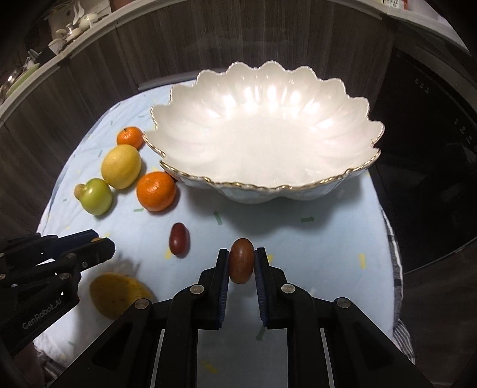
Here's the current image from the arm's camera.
The date less wide than 2 in?
(1) Yes
(2) No
-> (1)
Would you say the blue cloth or the empty white bowl at (341, 176) is farther from the camera?
(1) the blue cloth
(2) the empty white bowl
-> (1)
What's the length of the vector from the dark red oval fruit at (241, 261) to the worktop at (328, 238)?
(1) 3.9 in
(2) 2.1 in
(3) 7.1 in
(4) 1.2 in
-> (1)
Which sits in front relative to the camera, the date or the scalloped bowl at (262, 143)?
(1) the date
(2) the scalloped bowl
-> (1)
what is distance of the lemon to the camera
(1) 15.0 in
(2) 7.4 in
(3) 3.6 in
-> (2)
